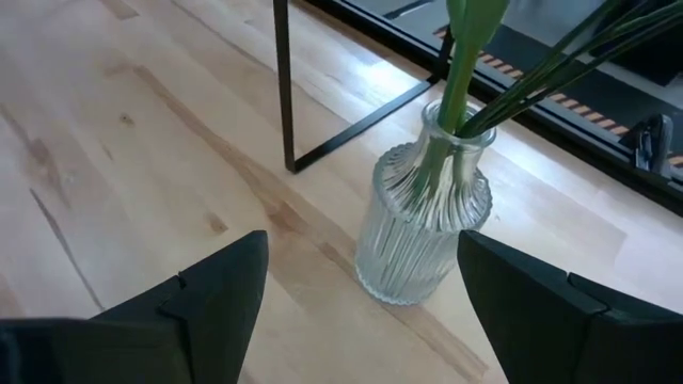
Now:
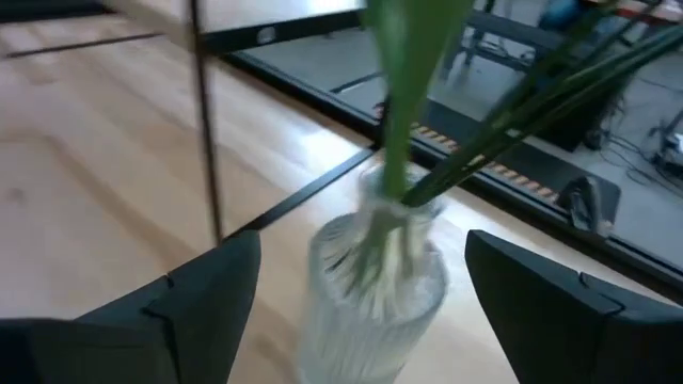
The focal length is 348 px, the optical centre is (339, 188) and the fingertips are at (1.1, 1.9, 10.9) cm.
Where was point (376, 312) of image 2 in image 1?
[429, 223]
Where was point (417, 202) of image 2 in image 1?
[470, 134]
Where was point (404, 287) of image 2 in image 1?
[455, 205]
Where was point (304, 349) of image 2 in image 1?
[364, 252]
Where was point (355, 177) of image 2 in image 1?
[414, 109]
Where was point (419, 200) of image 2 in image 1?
[473, 132]
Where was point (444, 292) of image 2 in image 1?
[488, 213]
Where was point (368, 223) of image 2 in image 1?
[426, 150]
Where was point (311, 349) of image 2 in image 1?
[370, 251]
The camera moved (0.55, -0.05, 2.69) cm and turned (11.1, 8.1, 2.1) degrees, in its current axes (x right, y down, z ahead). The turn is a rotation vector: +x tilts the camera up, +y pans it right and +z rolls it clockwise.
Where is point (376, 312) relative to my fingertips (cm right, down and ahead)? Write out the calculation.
Match in image 1: (429, 223)
Lens distortion: small
Corrected for the turn = (429, 223) rotated by (-11.1, -8.1, -2.1) degrees = (383, 289)
Disparity in y = 289 - 312 = -23 px
Pixels from centre = 289 - 188 = 101 px
Depth = (focal length · move down - pixels from centre · move ahead) / disparity = (348 · (-0.05) - 101 · 2.69) / (-23) = (-17.4 - 271.69) / (-23) = -289.09 / (-23) = 12.6 cm
Right of the camera = (x - centre x) · depth / focal length = (376 - 339) · 12.6 / 348 = 1.3 cm
Down from the camera = (y - centre y) · depth / focal length = (312 - 188) · 12.6 / 348 = 4.5 cm
Offset = (right, down, depth) - fingertips = (1.3, 4.5, 12.6) - (1.1, 1.9, 10.9) = (0.2, 2.6, 1.7) cm
Between the fingers? no
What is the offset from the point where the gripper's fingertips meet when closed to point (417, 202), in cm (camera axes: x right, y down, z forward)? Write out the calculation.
Match in image 1: (470, 134)
Lens distortion: small
Corrected for the turn = (470, 134) rotated by (-11.1, -8.1, -2.1) degrees = (414, 199)
Disparity in x = 414 - 417 = -3 px, too small to triangulate
Depth ≈ 11.2 cm
Right of the camera = (x - centre x) · depth / focal length = (417 - 339) · 11.2 / 348 = 2.5 cm
Down from the camera = (y - centre y) · depth / focal length = (202 - 188) · 11.2 / 348 = 0.5 cm
Offset = (right, down, depth) - fingertips = (2.5, 0.5, 11.2) - (1.1, 1.9, 10.9) = (1.4, -1.4, 0.3) cm
Between the fingers? maybe
